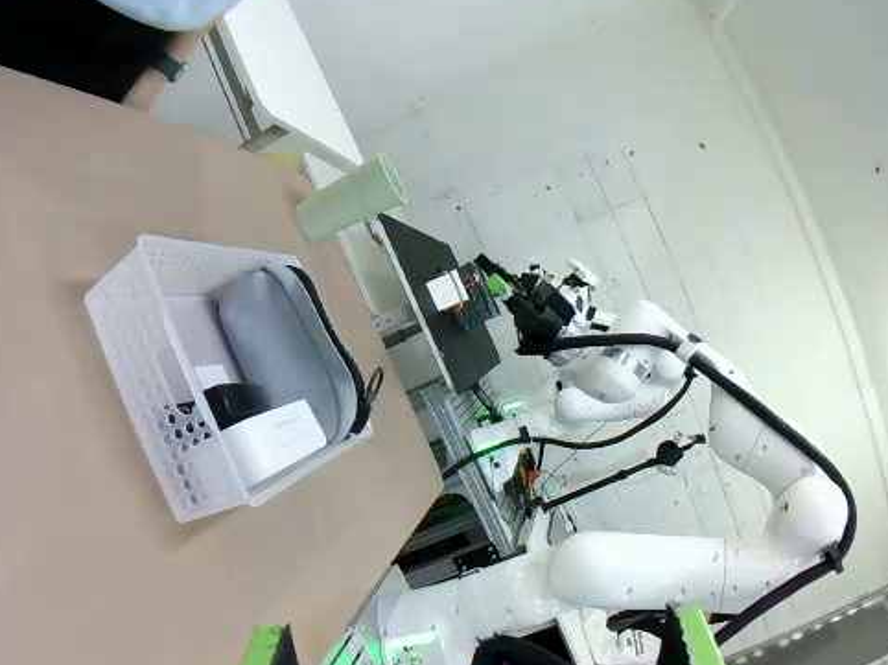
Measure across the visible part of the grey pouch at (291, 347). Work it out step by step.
True size ≈ 19.6 cm
Edge pixels: (238, 279), (358, 432)
Size in pixels = √((358 - 238)² + (432 - 279)²) = 194 px
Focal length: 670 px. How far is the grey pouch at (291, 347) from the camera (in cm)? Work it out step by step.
Depth = focal length · true size / size in pixels = 670 · 19.6 / 194 = 67.7 cm
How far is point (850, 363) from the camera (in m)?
3.030
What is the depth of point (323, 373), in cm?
64.3
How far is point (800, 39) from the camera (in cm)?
231.4
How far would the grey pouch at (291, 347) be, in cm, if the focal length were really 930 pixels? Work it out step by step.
Depth = focal length · true size / size in pixels = 930 · 19.6 / 194 = 94.0 cm
